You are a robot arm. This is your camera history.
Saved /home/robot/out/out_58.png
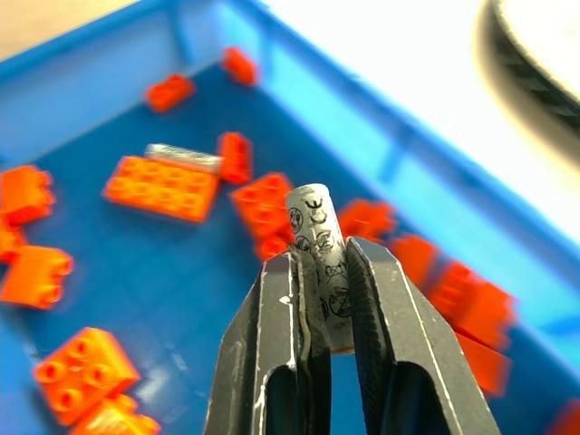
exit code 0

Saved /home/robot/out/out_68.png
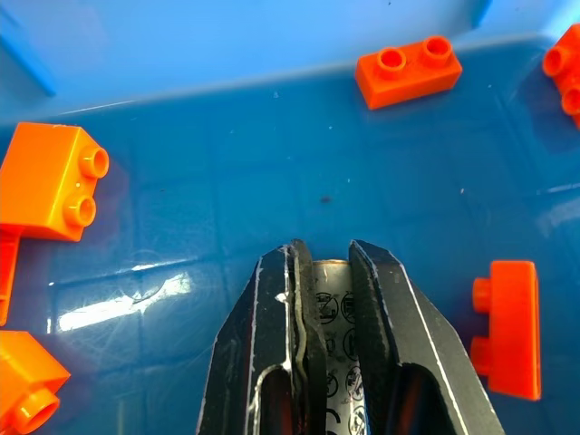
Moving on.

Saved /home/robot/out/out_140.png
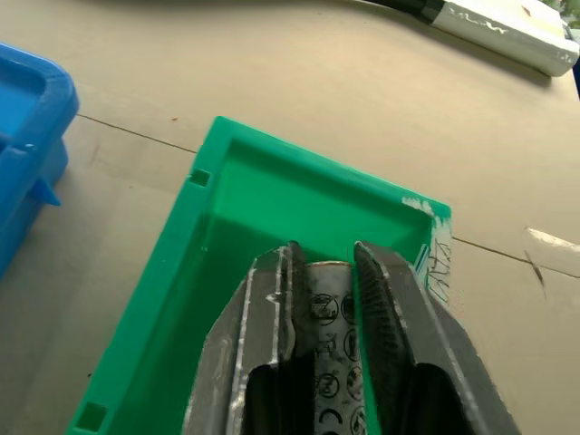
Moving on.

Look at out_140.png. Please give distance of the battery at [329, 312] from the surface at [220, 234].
approx 11.2 cm
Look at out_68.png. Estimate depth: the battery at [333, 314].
Looks like 8.4 cm.
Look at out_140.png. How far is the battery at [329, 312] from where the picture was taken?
Depth: 8.8 cm.
